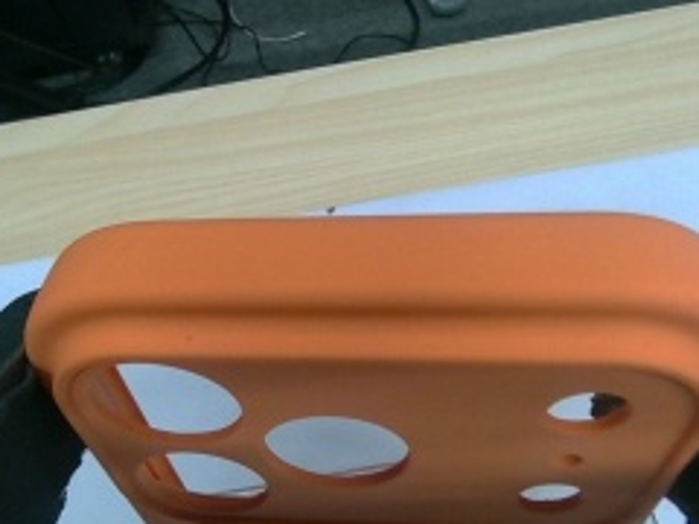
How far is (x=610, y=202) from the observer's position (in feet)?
0.798

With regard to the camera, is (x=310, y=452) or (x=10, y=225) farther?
(x=10, y=225)

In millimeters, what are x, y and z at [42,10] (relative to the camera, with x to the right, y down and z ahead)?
(-539, -442, 1069)

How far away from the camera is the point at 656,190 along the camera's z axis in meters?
0.245

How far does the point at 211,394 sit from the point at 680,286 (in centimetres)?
18.3

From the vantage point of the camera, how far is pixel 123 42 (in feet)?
3.839

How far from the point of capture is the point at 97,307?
6.2 cm

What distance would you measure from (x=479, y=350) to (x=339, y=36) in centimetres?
127.0

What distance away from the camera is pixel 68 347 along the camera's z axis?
6.4 centimetres

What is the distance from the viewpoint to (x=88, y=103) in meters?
1.188

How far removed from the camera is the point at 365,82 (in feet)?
1.016

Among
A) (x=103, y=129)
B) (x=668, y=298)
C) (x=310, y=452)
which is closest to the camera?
(x=668, y=298)

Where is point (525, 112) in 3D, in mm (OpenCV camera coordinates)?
(79, -68, 295)

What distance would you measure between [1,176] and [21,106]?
0.993 metres

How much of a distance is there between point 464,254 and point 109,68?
129.2 centimetres

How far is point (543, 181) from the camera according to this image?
0.250 m

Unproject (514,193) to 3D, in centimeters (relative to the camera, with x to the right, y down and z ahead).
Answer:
(6.2, -2.6, 24.9)

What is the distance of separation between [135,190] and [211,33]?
1.083m

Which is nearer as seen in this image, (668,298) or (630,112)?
(668,298)

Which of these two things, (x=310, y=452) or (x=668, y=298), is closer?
(x=668, y=298)

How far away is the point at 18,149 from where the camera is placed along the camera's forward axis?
0.304 metres

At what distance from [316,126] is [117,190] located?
98mm

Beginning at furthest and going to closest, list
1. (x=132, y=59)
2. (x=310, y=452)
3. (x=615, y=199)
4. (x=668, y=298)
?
1. (x=132, y=59)
2. (x=615, y=199)
3. (x=310, y=452)
4. (x=668, y=298)
